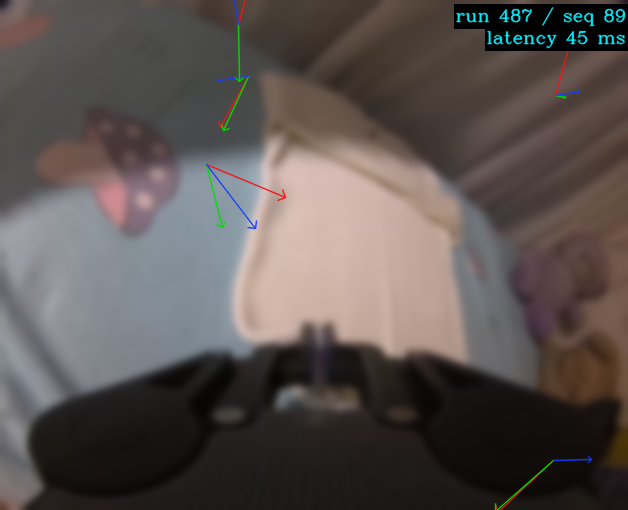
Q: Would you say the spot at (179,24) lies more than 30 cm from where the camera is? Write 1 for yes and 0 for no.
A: 1
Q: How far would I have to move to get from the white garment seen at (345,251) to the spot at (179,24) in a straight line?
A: About 49.1 cm.
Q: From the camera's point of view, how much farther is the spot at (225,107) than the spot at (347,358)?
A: 22.4 cm behind.
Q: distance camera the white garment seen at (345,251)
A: I'd say 30.5 cm.
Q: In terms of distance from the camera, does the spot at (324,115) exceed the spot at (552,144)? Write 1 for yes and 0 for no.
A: 0
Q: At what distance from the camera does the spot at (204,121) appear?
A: Maybe 29.1 cm.
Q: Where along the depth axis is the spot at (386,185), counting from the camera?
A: I'd say 43.4 cm.
